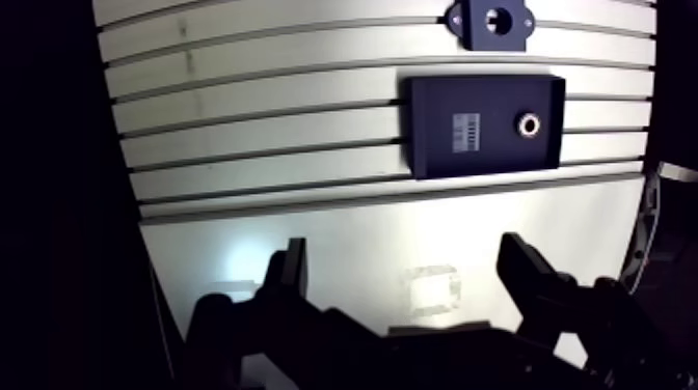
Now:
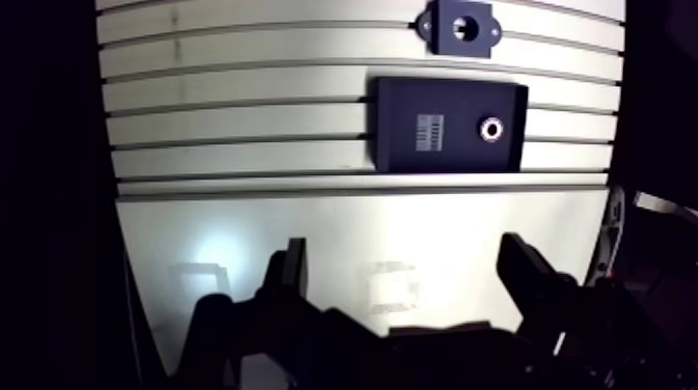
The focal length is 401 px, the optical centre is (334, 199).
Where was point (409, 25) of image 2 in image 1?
[438, 20]
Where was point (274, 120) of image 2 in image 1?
[301, 130]
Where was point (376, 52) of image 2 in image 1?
[405, 51]
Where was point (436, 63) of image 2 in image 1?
[469, 59]
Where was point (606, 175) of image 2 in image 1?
[641, 163]
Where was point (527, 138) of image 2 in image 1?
[565, 131]
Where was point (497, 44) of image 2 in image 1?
[530, 35]
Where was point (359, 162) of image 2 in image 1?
[395, 167]
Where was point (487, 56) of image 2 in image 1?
[522, 49]
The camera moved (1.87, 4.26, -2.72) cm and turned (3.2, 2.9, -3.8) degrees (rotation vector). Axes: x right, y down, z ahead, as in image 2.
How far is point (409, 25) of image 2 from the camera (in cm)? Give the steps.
Match in image 1: (438, 20)
Lens distortion: too large to triangulate
Estimated depth ≈ 48.0 cm
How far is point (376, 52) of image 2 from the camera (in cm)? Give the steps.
Match in image 1: (405, 51)
Lens distortion: too large to triangulate
Estimated depth ≈ 48.5 cm
